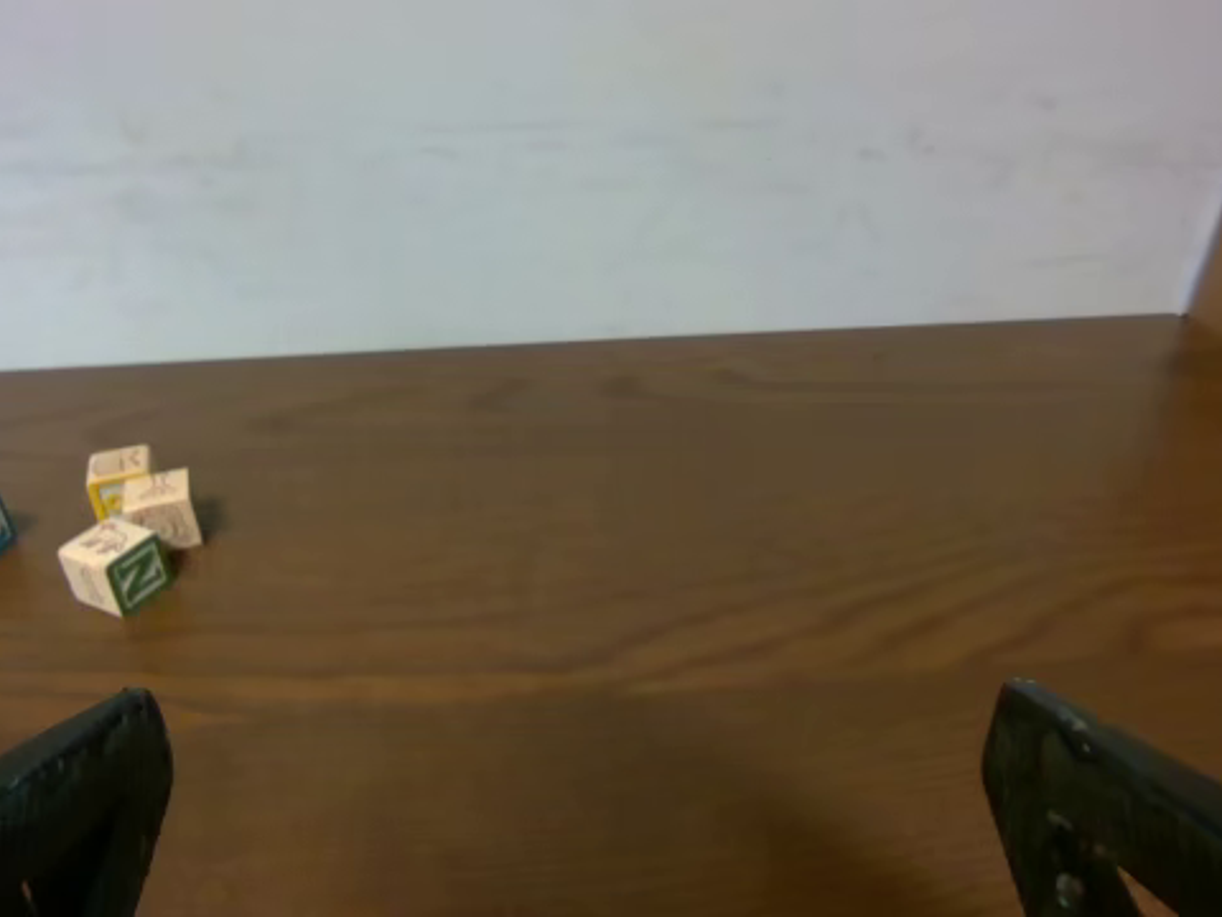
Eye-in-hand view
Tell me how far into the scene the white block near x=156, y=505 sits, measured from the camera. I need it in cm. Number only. 38.9
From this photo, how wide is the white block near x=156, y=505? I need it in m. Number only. 0.028
